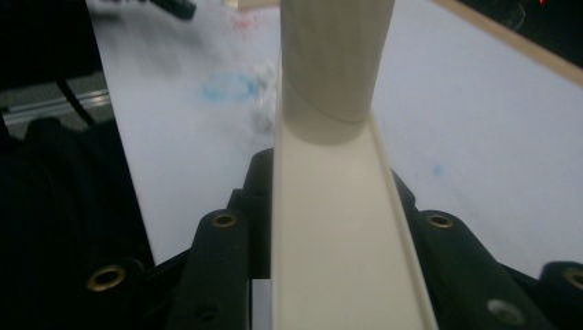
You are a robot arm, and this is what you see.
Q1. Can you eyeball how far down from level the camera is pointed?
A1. 51°.

